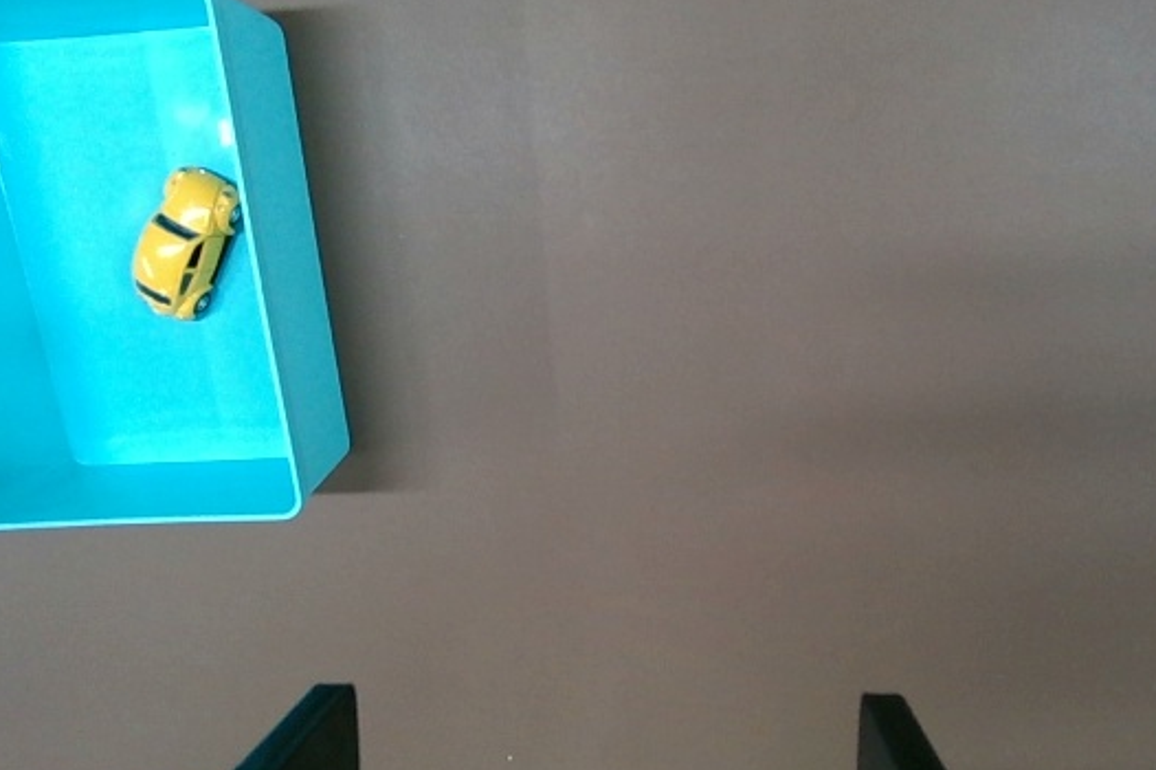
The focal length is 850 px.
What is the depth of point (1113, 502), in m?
0.609
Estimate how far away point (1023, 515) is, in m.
0.615
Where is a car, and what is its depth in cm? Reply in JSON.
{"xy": [185, 238], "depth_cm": 55.7}
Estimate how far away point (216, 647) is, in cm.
68.5
